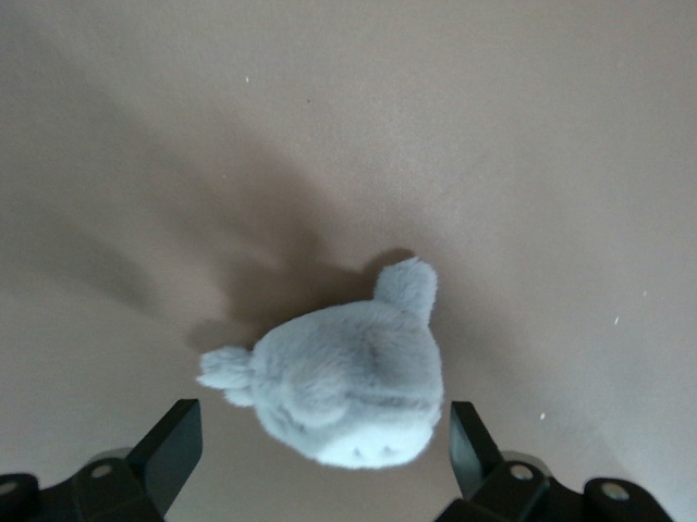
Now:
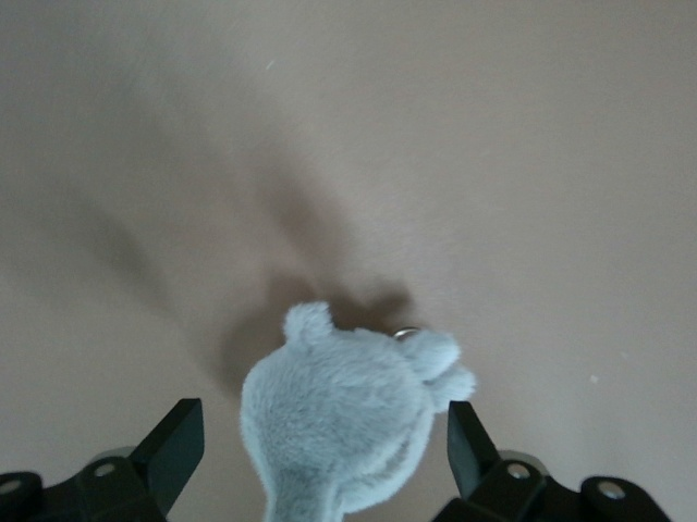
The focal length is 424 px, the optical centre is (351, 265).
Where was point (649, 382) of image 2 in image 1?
[669, 315]
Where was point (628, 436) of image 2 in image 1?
[651, 366]
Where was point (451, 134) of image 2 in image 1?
[451, 113]
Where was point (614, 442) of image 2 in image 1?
[637, 374]
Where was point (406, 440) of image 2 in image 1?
moved
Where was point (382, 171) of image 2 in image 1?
[384, 165]
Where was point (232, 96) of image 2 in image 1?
[213, 118]
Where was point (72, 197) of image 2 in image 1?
[74, 252]
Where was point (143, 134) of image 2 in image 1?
[129, 176]
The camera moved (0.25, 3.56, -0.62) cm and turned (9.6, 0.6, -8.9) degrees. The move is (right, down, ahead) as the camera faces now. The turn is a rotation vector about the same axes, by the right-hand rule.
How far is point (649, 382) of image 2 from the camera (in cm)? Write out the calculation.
Same point in image 1: (669, 315)
Lens distortion: small
With the camera's turn undone = (669, 315) rotated by (-9.6, -0.6, 8.9) degrees = (659, 439)
Disparity in y = 439 - 382 = 57 px
Pixels from centre = 439 - 265 = 174 px
Depth = (focal length * move down - pixels from centre * move ahead) / disparity = (424 * 3.56 - 174 * (-0.62)) / 57 = (1509.44 - (-107.88)) / 57 = 1617.32 / 57 = 28.4 cm
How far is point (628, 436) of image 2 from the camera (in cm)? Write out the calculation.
Same point in image 1: (651, 366)
Lens distortion: small
With the camera's turn undone = (651, 366) rotated by (-9.6, -0.6, 8.9) degrees = (638, 493)
Disparity in y = 493 - 436 = 57 px
Pixels from centre = 493 - 265 = 228 px
Depth = (focal length * move down - pixels from centre * move ahead) / disparity = (424 * 3.56 - 228 * (-0.62)) / 57 = (1509.44 - (-141.36)) / 57 = 1650.8 / 57 = 29.0 cm
